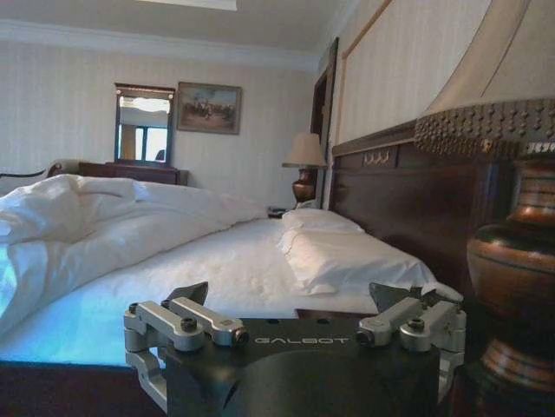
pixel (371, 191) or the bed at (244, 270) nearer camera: bed at (244, 270)
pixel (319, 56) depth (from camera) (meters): 4.20
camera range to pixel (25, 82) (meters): 4.13
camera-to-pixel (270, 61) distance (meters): 4.27
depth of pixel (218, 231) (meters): 1.91
